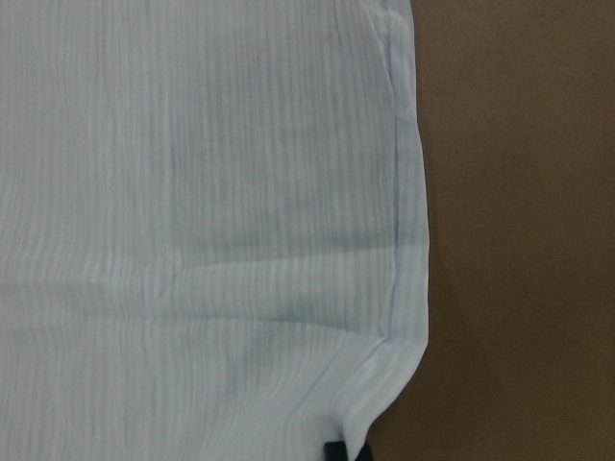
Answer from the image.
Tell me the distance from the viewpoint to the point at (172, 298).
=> 22.9 cm
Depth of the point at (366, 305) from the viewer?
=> 21.7 cm
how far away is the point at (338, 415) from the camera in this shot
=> 19.6 cm
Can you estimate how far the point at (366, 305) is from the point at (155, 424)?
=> 12.3 cm
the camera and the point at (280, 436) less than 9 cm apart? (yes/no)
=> no
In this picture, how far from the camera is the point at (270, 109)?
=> 23.2 cm
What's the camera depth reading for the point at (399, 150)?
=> 22.1 cm
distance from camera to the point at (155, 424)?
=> 22.5 cm
